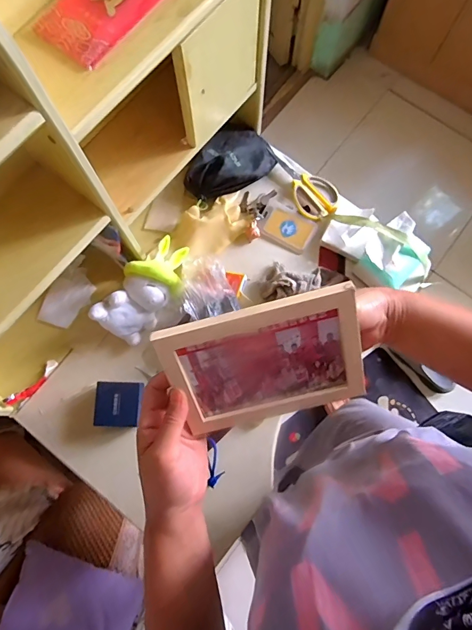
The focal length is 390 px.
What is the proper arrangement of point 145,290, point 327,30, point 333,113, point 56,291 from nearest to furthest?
point 145,290 < point 56,291 < point 327,30 < point 333,113

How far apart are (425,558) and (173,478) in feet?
0.65

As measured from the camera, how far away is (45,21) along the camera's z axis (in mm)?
461

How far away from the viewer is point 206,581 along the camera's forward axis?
0.38m

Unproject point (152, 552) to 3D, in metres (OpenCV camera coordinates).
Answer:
(-0.074, 0.212, 0.352)

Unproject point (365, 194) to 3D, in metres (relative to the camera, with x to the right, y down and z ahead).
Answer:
(0.759, -0.706, 2.309)

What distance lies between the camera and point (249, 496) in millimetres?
767

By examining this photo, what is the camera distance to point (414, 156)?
2.02 meters

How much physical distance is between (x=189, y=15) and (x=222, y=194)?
0.35 metres

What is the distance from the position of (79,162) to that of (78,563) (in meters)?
0.94

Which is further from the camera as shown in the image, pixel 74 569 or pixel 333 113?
pixel 333 113

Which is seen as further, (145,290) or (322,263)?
(322,263)

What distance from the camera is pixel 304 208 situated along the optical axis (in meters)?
0.83

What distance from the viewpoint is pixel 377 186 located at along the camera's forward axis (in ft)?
7.34

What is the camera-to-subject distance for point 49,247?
2.108ft

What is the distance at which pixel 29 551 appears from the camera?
92.4 centimetres

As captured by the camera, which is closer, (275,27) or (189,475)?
(189,475)

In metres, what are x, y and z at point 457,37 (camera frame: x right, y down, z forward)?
(0.921, -1.151, 1.637)

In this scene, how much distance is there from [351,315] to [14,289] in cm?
53.4

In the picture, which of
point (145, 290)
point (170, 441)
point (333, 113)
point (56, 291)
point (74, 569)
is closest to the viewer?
point (170, 441)

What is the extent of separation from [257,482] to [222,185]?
1.960 feet

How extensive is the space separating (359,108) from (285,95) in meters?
0.39

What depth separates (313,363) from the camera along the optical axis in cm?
35.8
